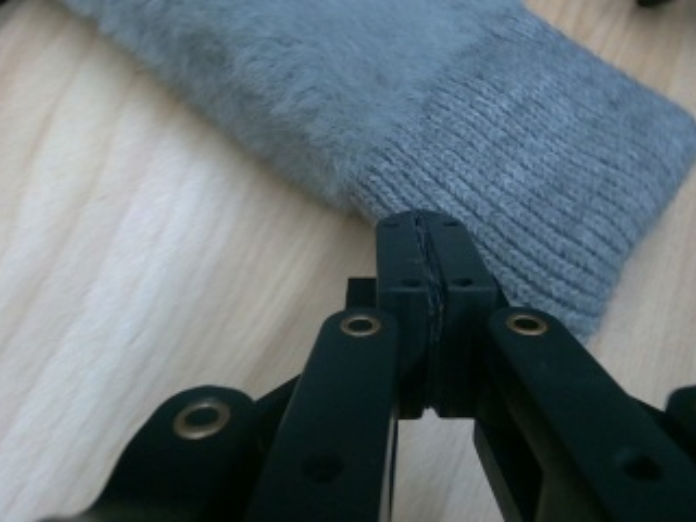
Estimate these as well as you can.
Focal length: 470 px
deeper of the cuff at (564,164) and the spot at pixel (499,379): The cuff at (564,164)
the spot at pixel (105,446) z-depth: 10.9 cm
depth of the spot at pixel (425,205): 11.1 cm
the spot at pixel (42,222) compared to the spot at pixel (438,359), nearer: The spot at pixel (438,359)
